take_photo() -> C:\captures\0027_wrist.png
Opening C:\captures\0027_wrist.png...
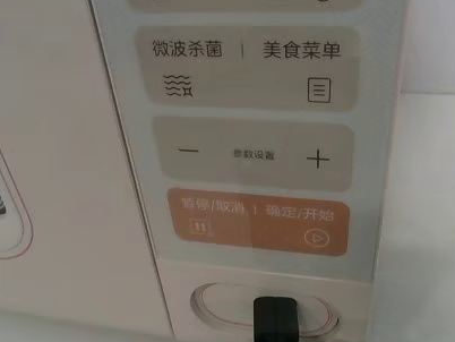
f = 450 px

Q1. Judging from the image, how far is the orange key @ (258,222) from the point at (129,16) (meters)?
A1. around 0.072 m

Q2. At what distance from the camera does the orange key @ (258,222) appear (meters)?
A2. around 0.143 m

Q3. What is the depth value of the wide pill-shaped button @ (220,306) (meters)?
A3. around 0.174 m

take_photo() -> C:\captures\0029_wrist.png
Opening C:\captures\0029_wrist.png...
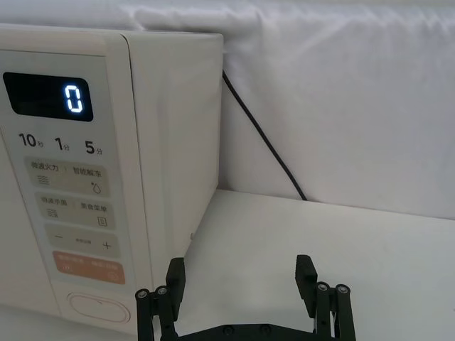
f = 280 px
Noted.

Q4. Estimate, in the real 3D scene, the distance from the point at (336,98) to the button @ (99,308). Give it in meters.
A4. around 0.378 m

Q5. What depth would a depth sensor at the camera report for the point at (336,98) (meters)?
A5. around 0.396 m

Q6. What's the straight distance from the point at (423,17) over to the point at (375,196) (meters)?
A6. around 0.256 m

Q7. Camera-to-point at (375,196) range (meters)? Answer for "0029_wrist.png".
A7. around 0.456 m

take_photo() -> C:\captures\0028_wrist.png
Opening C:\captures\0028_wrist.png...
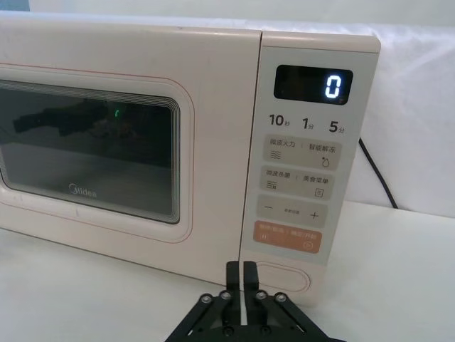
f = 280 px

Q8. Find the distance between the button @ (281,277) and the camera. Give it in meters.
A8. around 0.262 m

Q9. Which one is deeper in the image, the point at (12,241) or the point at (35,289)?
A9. the point at (12,241)

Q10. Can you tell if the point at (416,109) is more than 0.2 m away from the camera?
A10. yep

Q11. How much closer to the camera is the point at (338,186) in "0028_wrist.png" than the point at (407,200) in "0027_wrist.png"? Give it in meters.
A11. 0.061 m

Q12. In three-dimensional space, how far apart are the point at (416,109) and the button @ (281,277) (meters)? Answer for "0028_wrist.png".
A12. around 0.359 m

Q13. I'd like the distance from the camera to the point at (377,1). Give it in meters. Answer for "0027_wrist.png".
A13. around 0.097 m

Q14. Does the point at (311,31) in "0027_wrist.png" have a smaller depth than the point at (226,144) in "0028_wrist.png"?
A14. yep

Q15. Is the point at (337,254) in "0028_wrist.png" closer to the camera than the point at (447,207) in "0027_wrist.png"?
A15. nope

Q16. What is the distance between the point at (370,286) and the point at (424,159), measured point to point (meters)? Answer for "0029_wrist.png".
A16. around 0.218 m

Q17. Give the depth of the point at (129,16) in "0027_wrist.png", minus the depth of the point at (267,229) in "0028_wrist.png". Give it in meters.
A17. -0.134 m

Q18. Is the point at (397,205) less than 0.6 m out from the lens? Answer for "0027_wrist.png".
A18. yep

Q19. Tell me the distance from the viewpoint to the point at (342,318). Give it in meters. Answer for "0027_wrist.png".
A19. around 0.159 m

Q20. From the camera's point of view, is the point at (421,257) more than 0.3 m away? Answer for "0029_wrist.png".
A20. yep

